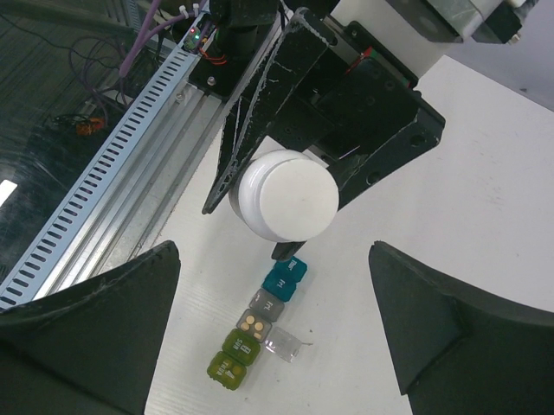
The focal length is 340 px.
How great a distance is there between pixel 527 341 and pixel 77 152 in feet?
1.683

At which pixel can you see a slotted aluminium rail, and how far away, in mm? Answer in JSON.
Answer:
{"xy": [112, 164], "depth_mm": 455}

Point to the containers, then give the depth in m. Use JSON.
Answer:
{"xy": [255, 322], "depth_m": 0.407}

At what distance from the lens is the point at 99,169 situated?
1.474 feet

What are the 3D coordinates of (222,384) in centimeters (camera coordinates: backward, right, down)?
(-37.8, -6.4, 19.7)

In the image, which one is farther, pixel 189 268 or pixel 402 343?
pixel 189 268

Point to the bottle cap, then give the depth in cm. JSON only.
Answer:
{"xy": [288, 196], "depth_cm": 15.5}

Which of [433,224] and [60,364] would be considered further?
[433,224]

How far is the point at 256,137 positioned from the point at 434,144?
0.097 m

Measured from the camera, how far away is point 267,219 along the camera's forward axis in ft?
0.506

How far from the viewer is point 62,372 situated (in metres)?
0.069

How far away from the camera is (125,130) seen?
47.5cm

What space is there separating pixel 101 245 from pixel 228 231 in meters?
0.159

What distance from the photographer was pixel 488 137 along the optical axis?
0.618 metres

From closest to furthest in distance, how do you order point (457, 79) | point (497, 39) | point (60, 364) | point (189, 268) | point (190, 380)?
point (60, 364) → point (497, 39) → point (190, 380) → point (189, 268) → point (457, 79)

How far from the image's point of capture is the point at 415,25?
0.157 metres

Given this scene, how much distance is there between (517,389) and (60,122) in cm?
54.8

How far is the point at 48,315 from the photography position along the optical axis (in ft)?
0.229

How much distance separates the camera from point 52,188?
429 mm

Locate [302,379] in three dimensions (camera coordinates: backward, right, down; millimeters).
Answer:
(-419, 30, 212)
